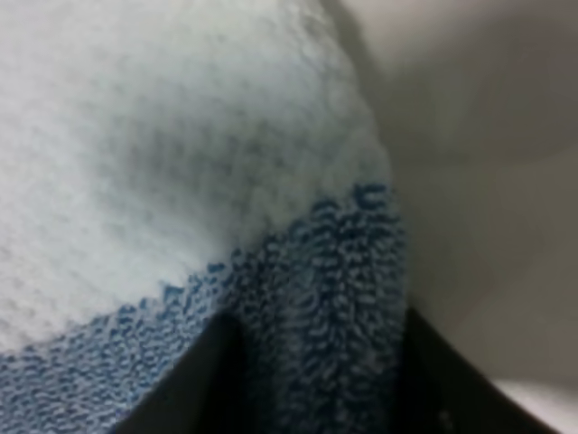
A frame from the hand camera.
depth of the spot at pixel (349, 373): 9.1 centimetres
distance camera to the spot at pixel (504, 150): 10.3 centimetres
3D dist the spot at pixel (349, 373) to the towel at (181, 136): 5.2 centimetres
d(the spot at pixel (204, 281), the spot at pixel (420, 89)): 5.6 centimetres
